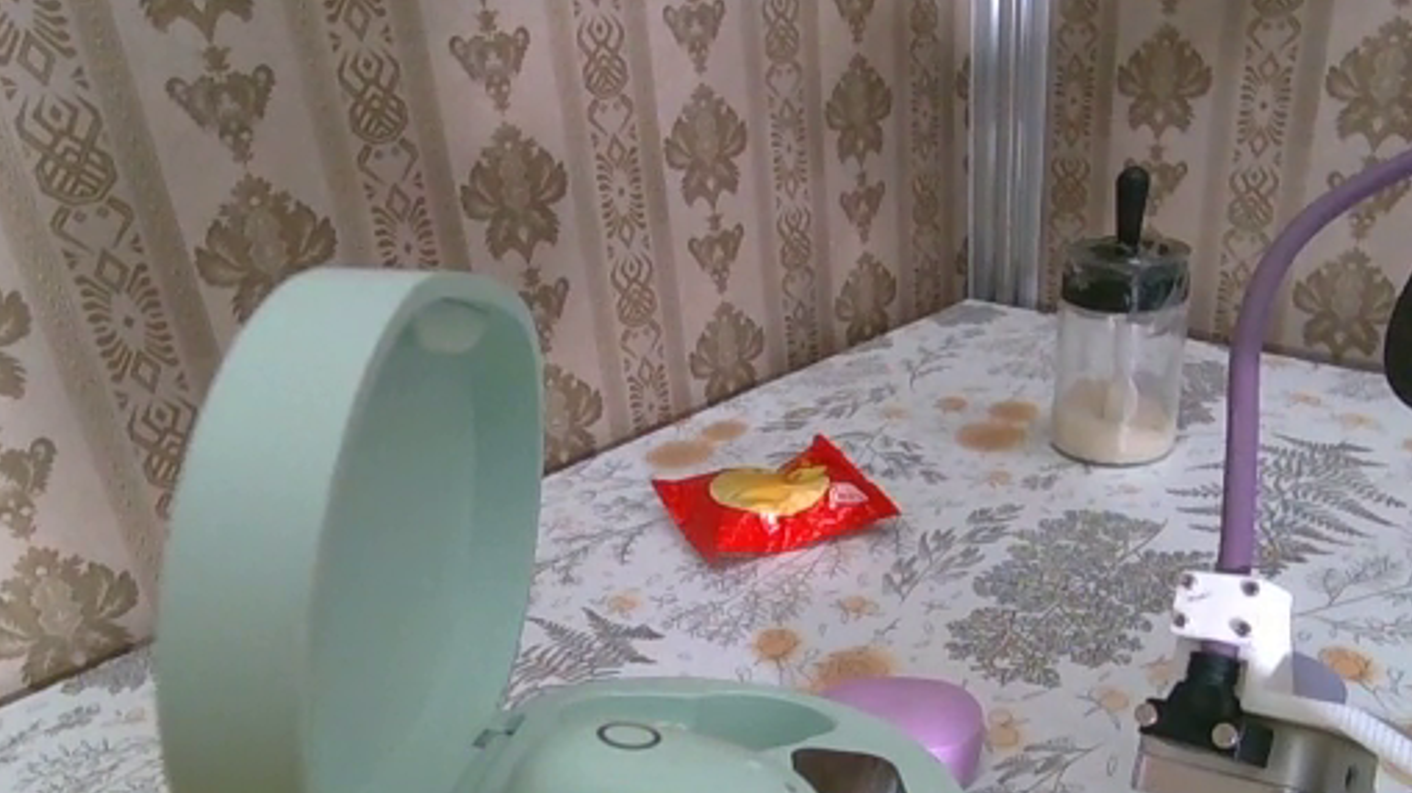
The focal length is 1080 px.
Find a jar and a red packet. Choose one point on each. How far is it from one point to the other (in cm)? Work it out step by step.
Jar: pixel (1124, 295), depth ≈ 53.6 cm
Red packet: pixel (736, 511), depth ≈ 52.6 cm
Offset across the image ≈ 22.2 cm
Depth offset = 53.6 − 52.6 = 1.0 cm
Total distance = √(offset across the image² + depth offset²) = √(22.2² + 1.0²) = 22.2 cm
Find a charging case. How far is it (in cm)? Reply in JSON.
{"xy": [356, 622], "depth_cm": 7.2}
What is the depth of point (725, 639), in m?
0.471
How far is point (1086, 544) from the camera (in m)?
0.511
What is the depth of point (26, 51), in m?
0.433
